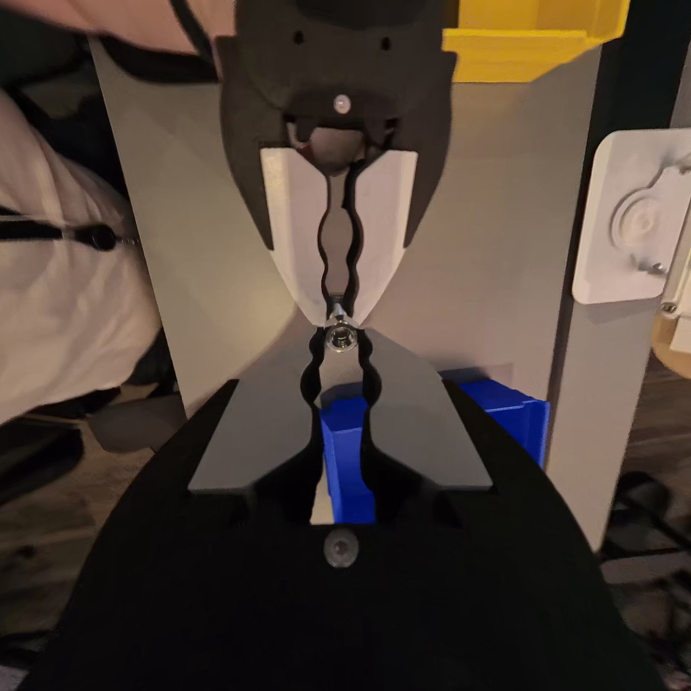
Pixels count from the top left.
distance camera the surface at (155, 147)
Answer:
It's roughly 32.7 cm from the lens.
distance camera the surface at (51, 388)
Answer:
It's roughly 33.1 cm from the lens.
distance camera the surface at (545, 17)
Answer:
It's roughly 32.2 cm from the lens.
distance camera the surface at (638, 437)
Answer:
It's roughly 150.1 cm from the lens.
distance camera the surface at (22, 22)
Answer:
It's roughly 35.3 cm from the lens.
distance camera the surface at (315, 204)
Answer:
It's roughly 12.9 cm from the lens.
